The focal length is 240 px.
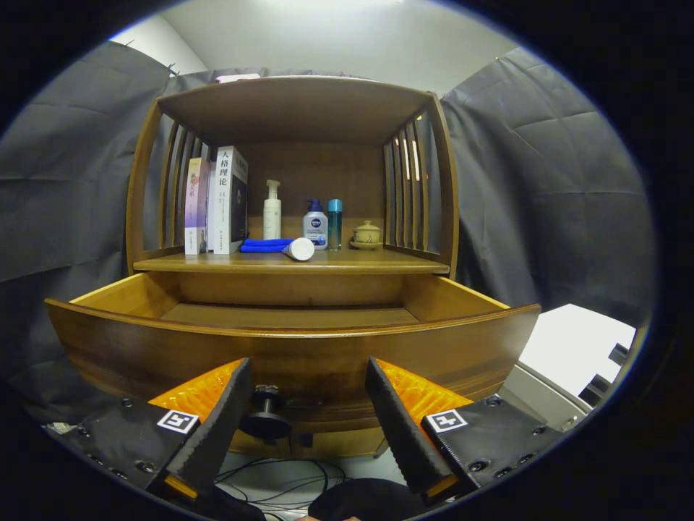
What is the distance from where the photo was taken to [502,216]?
2.980 feet

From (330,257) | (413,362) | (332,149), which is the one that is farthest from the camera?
(332,149)

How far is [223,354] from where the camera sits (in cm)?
12.8

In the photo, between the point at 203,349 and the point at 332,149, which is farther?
the point at 332,149

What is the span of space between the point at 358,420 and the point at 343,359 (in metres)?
0.073

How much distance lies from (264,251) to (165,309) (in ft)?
0.824

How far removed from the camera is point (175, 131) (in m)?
0.344

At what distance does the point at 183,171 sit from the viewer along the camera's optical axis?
42.6cm

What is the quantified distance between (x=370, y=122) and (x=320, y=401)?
0.615 metres

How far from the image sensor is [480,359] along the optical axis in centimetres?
16.8

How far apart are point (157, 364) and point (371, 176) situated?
0.688 meters

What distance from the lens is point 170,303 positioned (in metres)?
0.356

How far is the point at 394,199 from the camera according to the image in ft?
1.998

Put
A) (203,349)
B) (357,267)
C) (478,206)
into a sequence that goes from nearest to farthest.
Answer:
(203,349) < (357,267) < (478,206)

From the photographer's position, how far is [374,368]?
0.424 feet

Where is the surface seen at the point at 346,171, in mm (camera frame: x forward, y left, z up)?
(644, -6, 294)

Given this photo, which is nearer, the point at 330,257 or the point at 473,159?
the point at 330,257

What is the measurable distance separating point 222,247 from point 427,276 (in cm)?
39.7

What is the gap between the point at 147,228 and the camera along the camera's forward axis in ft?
2.224

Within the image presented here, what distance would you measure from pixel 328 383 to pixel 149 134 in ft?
1.679

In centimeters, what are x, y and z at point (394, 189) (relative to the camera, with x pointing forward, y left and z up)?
(58.8, -12.8, 21.0)

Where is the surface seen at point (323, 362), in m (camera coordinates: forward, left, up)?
(0.141, 0.013, -0.076)

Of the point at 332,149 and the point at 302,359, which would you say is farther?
the point at 332,149
